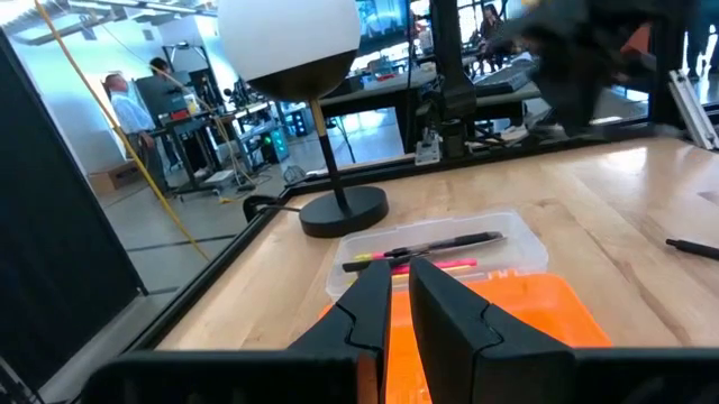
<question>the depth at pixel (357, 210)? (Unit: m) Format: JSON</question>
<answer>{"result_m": 0.590}</answer>
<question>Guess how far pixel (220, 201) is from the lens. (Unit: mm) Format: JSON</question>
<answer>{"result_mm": 4096}</answer>
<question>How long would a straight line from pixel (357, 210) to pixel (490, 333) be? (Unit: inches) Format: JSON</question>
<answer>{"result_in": 20.8}</answer>
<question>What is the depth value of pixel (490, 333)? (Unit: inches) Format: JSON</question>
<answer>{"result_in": 2.5}</answer>
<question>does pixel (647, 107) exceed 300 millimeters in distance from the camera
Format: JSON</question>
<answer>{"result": true}</answer>
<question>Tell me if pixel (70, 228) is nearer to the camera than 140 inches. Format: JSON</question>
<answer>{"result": true}</answer>
